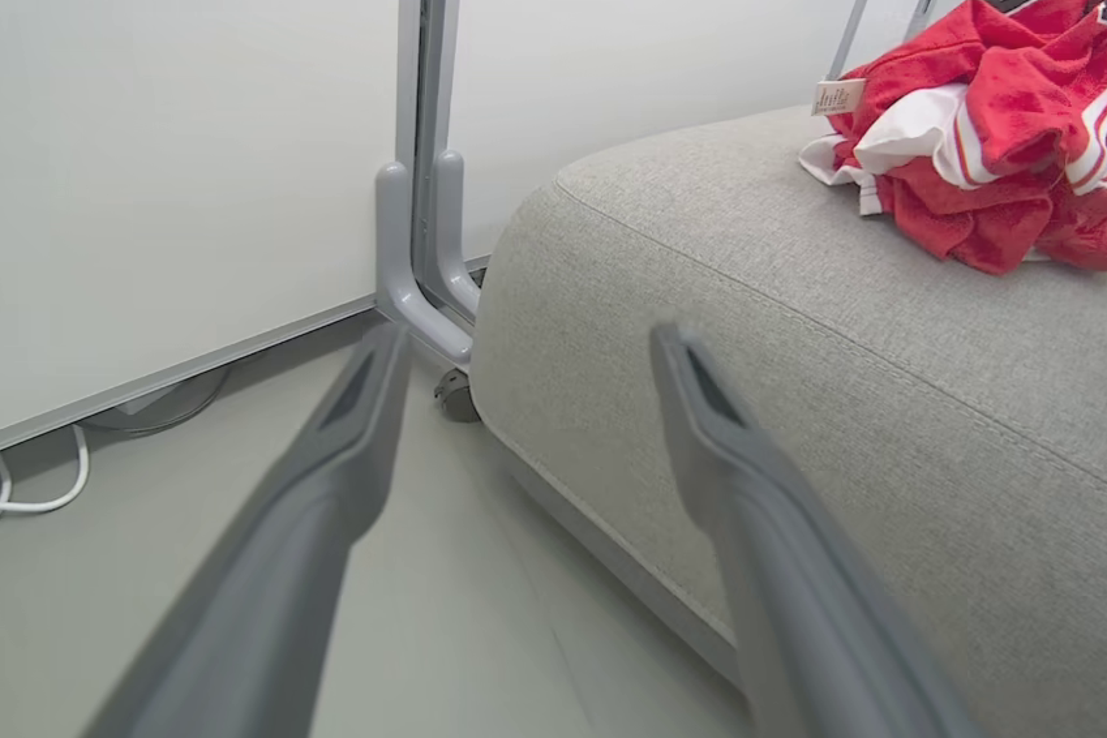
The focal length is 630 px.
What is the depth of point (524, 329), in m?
0.476
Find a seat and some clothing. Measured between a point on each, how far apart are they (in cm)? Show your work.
Seat: at (888, 390), depth ≈ 31.5 cm
Clothing: at (1021, 120), depth ≈ 31.6 cm
Offset in the image plane ≈ 15.4 cm
Depth offset = 31.6 - 31.5 = 0.1 cm
Straight-line distance = sqrt(offset in the image plane^2 + depth offset^2) = sqrt(15.4^2 + 0.1^2) = 15.4 cm
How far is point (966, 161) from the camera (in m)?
0.326
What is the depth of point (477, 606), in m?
0.531
